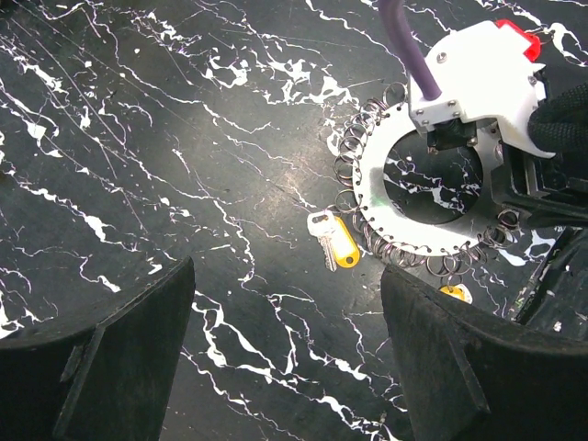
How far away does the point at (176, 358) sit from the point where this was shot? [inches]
About 5.1 in.
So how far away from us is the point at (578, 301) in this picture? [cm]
About 30.9 cm.
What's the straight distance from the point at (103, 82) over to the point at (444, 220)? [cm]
About 33.9 cm.
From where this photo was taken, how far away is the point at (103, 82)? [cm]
About 33.8 cm.
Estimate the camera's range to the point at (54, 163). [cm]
About 33.5 cm.
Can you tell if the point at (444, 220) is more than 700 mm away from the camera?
No.
